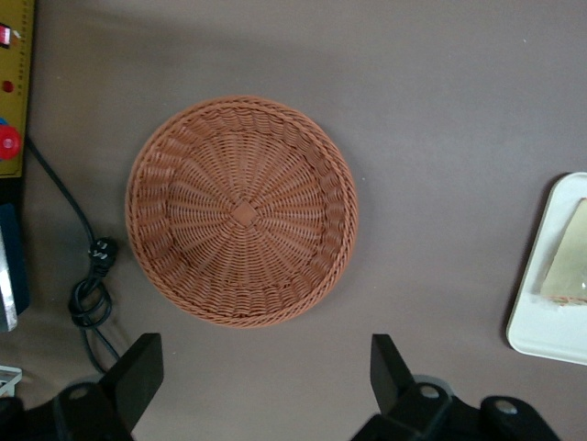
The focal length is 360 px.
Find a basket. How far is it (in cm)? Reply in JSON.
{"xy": [243, 212], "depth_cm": 48.5}
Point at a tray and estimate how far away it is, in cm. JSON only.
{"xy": [550, 327], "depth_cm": 51.1}
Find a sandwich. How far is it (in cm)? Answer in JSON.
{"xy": [568, 268], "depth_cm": 49.4}
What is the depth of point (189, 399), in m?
0.558
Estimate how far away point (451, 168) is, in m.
0.479
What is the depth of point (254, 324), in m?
0.470
